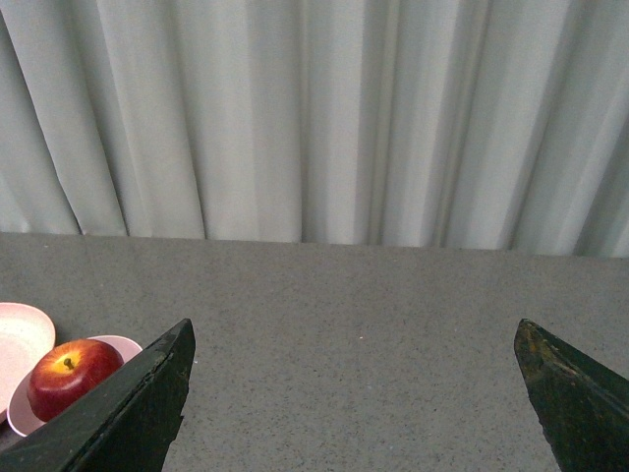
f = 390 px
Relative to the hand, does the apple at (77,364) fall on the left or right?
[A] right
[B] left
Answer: B
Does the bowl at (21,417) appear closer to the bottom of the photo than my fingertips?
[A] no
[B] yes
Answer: B
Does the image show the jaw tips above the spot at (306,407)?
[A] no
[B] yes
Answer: B
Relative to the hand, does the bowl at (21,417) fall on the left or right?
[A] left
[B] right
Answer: A
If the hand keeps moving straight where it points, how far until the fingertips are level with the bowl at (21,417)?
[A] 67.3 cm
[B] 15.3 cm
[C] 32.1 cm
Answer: B
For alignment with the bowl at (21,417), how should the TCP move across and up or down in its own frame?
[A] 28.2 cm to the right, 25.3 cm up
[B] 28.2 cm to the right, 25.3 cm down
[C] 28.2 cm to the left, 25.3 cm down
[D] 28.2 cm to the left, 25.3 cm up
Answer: C
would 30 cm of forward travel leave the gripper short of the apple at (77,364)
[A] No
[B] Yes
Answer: A
